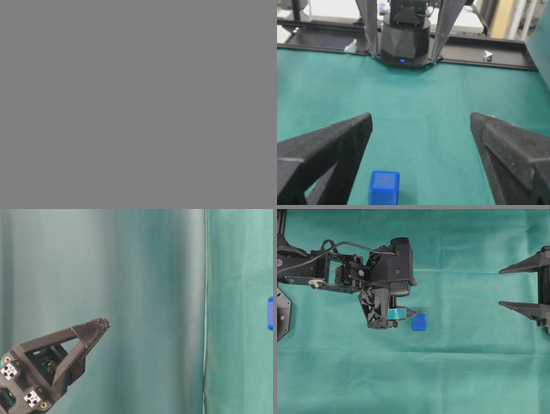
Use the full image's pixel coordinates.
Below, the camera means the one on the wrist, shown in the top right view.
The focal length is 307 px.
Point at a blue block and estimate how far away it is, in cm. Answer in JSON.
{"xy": [384, 189], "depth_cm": 40.0}
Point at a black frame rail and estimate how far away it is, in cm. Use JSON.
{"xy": [498, 56], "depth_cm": 82.9}
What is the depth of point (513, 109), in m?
0.656
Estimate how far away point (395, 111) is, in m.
0.595
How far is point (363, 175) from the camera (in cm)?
46.4
